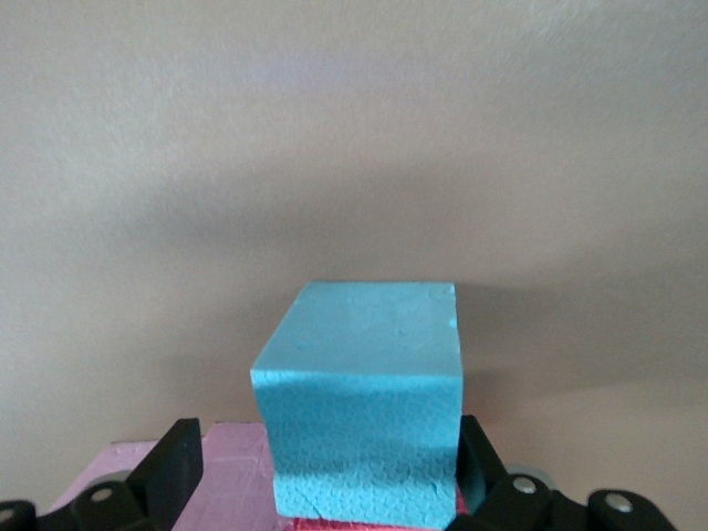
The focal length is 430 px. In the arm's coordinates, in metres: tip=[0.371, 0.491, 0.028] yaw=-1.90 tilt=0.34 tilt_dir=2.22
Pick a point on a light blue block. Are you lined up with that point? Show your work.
Light blue block: pixel (361, 375)
Spot straight below the gripper: (328, 423)
Offset right in the image ≈ 0.017 m
Offset up in the image ≈ 0.046 m
Image right, in the arm's axes = (cos(yaw), sin(yaw)) = (cos(-1.90), sin(-1.90)) = (-0.323, -0.946)
Image up, in the arm's axes = (-sin(yaw), cos(yaw)) = (0.946, -0.323)
Move = offset right · image right + offset up · image up = 0.017 · (-0.323, -0.946) + 0.046 · (0.946, -0.323) = (0.038, -0.031) m
Goal = tip + move = (0.371, 0.491) + (0.038, -0.031) = (0.409, 0.460) m
Distance to move = √(0.038² + (-0.031)²) = 0.049 m
Lined up (within 0.02 m)? 0.049 ≥ 0.02, so no
